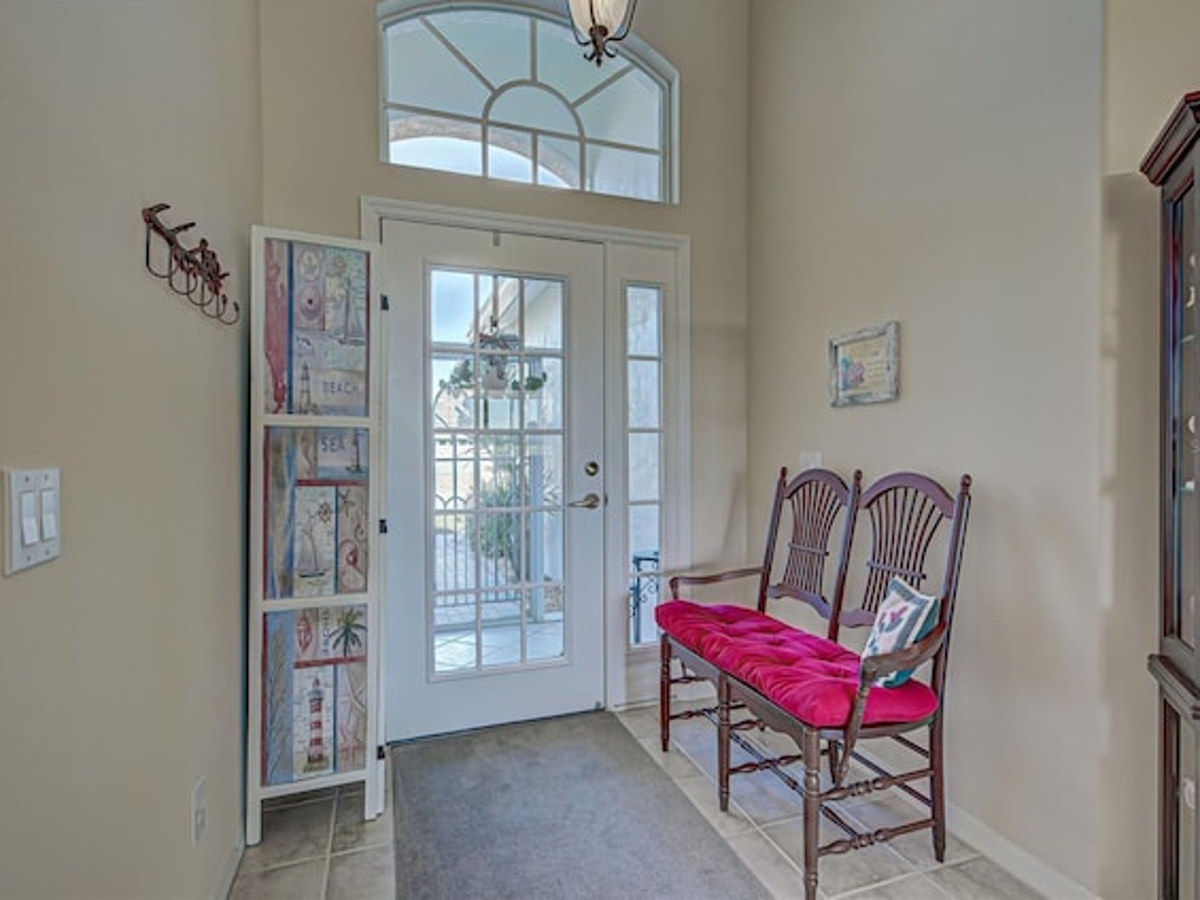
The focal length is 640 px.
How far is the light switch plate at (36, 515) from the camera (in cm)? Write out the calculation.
Endpoints: (32, 468), (32, 568)
Actual span ≈ 12.7 cm
Span in pixels = 568 - 468 = 100 px
Distance = focal length * actual span / span in pixels = 640 * 12.7 / 100 = 81.3 cm
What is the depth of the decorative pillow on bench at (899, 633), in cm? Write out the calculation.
Endpoints: (918, 590), (878, 687)
Actual span ≈ 29.4 cm
Span in pixels = sqrt((918 - 878)^2 + (687 - 590)^2) = 105 px
Distance = focal length * actual span / span in pixels = 640 * 29.4 / 105 = 179.2 cm
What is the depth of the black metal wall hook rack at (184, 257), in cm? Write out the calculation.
Endpoints: (143, 208), (237, 323)
Actual span ≈ 35.0 cm
Span in pixels = sqrt((237 - 143)^2 + (323 - 208)^2) = 149 px
Distance = focal length * actual span / span in pixels = 640 * 35.0 / 149 = 150.3 cm
